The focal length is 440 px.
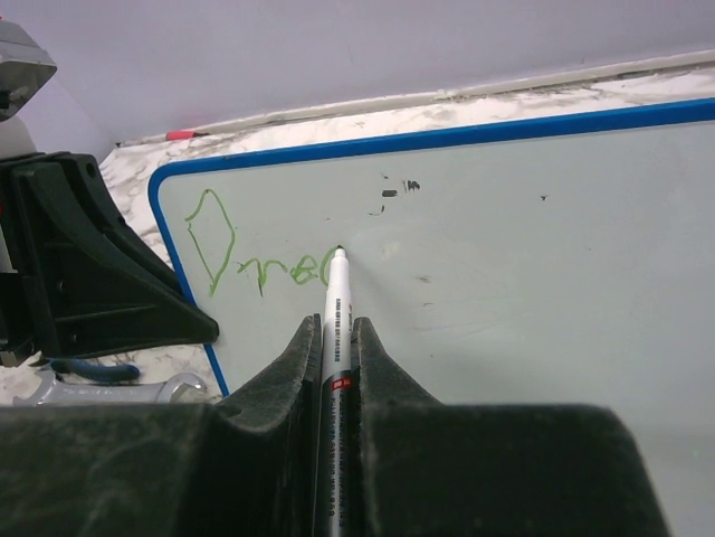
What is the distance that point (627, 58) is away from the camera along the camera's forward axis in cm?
49.6

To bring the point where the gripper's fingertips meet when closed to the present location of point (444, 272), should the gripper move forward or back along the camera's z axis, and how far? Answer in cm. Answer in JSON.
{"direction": "forward", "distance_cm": 3.5}

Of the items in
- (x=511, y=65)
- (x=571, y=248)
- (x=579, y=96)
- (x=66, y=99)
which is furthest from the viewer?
(x=66, y=99)

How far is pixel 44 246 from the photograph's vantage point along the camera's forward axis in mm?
210

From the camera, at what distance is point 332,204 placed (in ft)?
0.619

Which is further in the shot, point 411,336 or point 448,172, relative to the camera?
point 411,336

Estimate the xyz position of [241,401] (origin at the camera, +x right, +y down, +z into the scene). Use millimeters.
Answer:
(-22, 24, 81)

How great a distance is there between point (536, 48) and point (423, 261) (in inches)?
17.91

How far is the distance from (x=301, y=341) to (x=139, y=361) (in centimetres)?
37.0

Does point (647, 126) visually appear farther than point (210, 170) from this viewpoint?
No

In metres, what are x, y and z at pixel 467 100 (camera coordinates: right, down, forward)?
(0.131, -0.211, 0.538)

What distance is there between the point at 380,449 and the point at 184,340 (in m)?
0.238

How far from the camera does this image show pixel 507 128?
15.0cm

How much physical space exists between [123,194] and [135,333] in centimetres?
49.3

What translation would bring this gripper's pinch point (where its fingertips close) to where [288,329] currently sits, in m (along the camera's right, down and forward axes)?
(-0.033, 0.011, 0.083)

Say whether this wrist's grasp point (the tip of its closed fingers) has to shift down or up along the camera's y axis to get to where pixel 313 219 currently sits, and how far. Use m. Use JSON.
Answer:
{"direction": "up", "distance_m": 0.043}

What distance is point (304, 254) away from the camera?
0.206 metres

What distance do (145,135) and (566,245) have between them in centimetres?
81.1

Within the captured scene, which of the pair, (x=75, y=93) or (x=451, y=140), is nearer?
(x=451, y=140)

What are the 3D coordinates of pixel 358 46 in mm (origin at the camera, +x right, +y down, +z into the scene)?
(-4, -291, 563)

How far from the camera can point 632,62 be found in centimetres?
48.6

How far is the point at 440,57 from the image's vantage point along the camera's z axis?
55.0 cm

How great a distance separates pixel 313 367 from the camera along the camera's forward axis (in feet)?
0.336

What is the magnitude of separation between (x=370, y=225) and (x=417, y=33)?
44.3 cm

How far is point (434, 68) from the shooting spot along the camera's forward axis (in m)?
0.562

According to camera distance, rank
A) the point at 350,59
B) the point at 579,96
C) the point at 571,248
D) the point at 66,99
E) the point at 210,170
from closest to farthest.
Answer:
the point at 571,248, the point at 210,170, the point at 579,96, the point at 350,59, the point at 66,99

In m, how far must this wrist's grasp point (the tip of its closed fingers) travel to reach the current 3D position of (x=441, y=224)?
0.060
